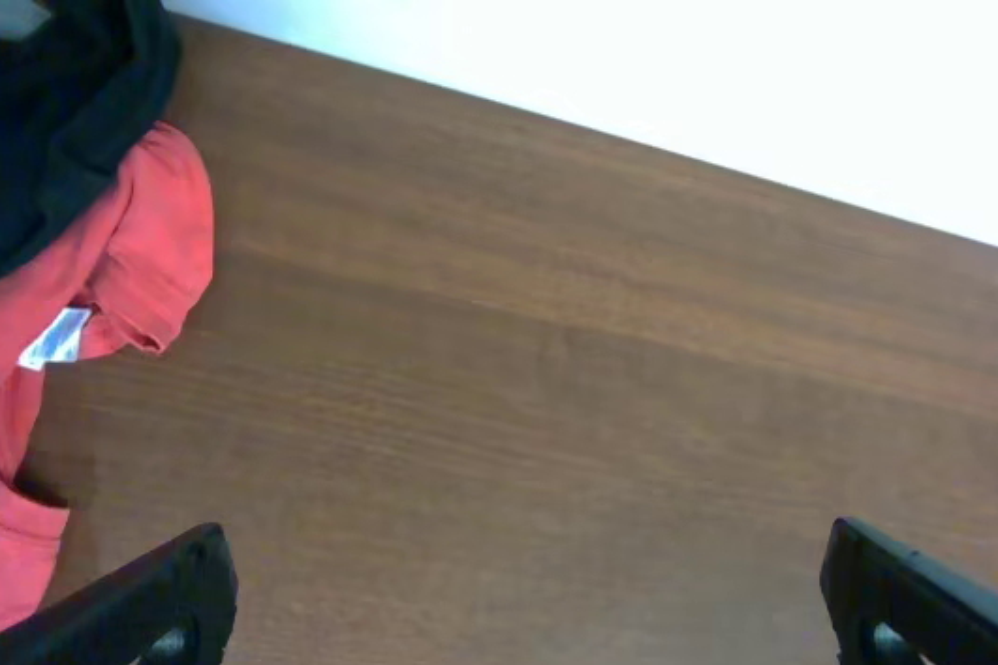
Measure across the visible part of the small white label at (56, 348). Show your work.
Actual span ≈ 4.0 cm
Endpoints: (37, 369), (91, 312)
Span in the image = √((91 − 37)² + (369 − 312)²) = 79 px
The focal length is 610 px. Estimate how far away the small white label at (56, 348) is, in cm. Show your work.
Depth = focal length × actual span ÷ span in the image = 610 × 4.0 ÷ 79 = 30.9 cm
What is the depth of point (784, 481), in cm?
40.1
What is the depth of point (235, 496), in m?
0.325
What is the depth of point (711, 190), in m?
0.448
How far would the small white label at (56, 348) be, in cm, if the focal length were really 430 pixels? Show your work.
Depth = focal length × actual span ÷ span in the image = 430 × 4.0 ÷ 79 = 21.8 cm
